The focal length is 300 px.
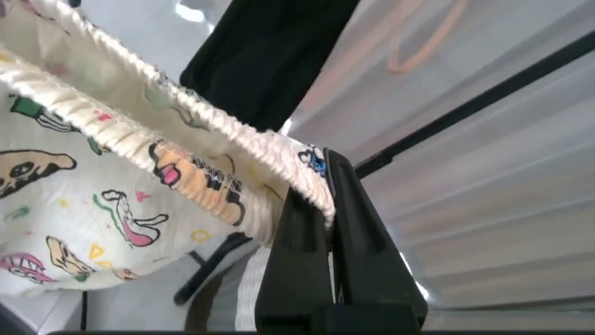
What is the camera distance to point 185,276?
0.964m

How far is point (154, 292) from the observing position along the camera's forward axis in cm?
89.6

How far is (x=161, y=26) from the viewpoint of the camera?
125.3 cm

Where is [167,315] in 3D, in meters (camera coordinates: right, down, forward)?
(-0.376, 0.448, 0.891)

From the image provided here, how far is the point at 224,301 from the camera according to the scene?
0.735m

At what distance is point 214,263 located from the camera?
1021 mm

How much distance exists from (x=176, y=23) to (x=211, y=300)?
3.744ft

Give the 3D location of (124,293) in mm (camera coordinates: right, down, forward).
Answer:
(-483, 362, 847)

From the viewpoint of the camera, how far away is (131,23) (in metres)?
1.169

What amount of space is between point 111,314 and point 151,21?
1.096m

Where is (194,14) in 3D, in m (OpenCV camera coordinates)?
(-0.459, -0.714, 1.390)

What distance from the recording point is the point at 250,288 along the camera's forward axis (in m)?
0.658

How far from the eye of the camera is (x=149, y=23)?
1219mm

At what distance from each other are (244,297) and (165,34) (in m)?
1.114

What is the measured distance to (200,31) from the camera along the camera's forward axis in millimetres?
1367
